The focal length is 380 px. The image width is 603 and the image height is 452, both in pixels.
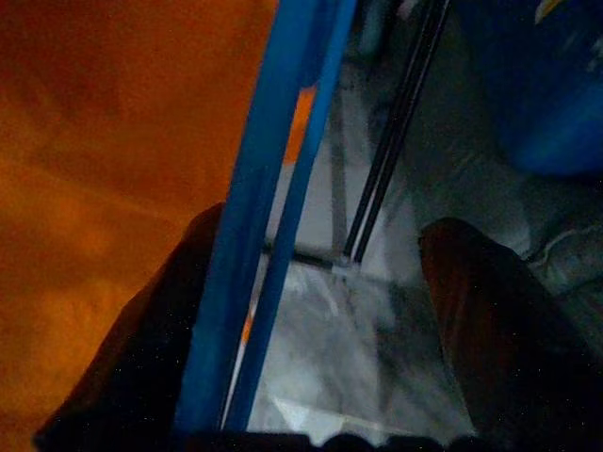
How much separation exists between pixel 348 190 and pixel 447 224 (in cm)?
80.1

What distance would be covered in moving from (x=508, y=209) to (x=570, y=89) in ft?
0.481

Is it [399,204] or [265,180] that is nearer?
[265,180]

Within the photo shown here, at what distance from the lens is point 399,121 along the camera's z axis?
0.595 metres

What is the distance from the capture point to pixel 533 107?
43.3 centimetres

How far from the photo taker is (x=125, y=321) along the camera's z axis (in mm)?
65

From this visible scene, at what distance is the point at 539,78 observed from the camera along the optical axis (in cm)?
42.5

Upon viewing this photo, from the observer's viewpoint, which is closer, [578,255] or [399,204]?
[578,255]

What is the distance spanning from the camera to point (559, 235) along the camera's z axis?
0.415 m

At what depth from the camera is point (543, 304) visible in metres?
0.066

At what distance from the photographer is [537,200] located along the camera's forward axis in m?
0.441

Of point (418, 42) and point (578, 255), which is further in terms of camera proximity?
point (418, 42)

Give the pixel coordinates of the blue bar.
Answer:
(273, 188)

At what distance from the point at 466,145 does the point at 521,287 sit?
1.773 feet

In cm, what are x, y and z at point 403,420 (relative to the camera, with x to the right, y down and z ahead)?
(17.3, 34.0, 64.9)

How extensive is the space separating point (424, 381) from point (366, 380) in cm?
10.6

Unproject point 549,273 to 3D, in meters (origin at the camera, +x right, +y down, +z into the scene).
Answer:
(0.282, 0.059, 0.432)

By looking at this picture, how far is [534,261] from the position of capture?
17.55 inches
